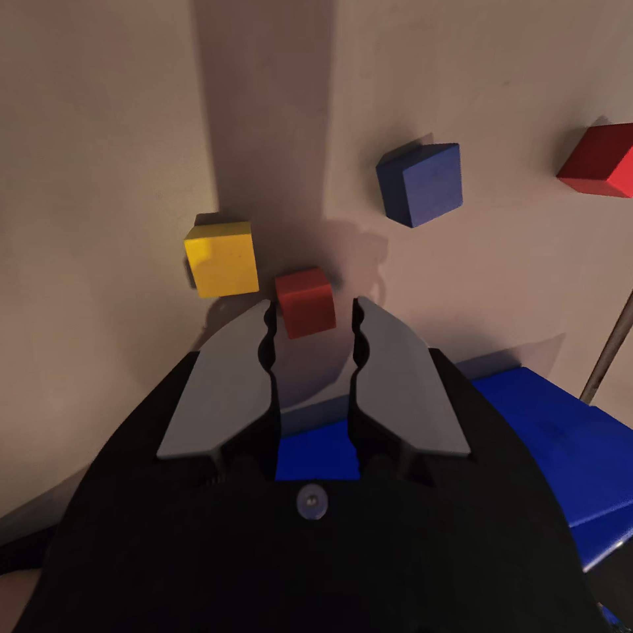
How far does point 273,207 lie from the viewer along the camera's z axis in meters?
0.124

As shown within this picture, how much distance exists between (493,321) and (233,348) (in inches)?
7.55

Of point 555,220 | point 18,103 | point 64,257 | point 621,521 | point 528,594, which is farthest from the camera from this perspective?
point 621,521

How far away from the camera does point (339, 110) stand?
0.111m

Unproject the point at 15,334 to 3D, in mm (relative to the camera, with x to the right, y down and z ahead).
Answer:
(-142, 8, 126)

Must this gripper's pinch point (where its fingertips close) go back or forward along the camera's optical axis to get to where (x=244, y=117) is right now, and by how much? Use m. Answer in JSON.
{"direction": "back", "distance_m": 0.040}

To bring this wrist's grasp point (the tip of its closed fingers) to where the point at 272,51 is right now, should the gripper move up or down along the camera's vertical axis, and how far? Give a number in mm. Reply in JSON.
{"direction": "up", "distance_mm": 91}

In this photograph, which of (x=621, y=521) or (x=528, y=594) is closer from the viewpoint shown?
(x=528, y=594)

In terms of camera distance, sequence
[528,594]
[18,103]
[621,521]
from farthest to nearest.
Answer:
[621,521] > [18,103] > [528,594]

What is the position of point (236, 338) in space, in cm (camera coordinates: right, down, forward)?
(-3.0, 0.8, 10.0)

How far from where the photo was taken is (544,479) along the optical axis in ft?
0.188

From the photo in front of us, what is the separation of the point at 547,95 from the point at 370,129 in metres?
0.089

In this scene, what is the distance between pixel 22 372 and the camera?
0.445 feet

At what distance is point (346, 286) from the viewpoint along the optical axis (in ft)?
0.508

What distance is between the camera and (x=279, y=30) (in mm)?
95

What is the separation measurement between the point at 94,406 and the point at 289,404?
0.117m

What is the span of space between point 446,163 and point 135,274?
14.5 cm

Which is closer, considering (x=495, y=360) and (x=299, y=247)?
(x=299, y=247)

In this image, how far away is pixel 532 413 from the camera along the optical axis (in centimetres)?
18.9

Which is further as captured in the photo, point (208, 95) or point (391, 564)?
point (208, 95)

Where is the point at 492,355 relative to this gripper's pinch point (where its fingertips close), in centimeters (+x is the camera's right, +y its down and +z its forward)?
(14.6, 3.9, 7.3)

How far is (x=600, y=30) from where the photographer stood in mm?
118

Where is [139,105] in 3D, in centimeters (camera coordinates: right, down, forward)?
(-6.4, -7.7, 9.7)

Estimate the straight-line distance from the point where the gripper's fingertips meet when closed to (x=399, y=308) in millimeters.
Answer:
61

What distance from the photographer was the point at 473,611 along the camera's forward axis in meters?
0.038

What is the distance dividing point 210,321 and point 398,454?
11.7 centimetres

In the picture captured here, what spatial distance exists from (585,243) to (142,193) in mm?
263
